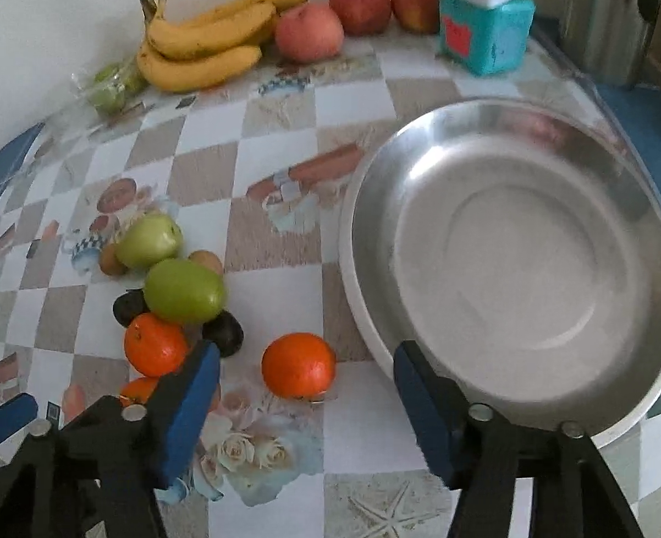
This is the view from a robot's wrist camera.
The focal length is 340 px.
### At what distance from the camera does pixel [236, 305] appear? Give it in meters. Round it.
0.20m.

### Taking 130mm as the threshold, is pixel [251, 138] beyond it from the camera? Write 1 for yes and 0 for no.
1

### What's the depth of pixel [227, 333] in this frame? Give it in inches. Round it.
7in.

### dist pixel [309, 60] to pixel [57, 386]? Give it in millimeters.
386mm.

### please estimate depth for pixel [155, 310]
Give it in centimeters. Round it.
17cm.

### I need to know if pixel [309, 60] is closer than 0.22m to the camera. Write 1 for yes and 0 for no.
0

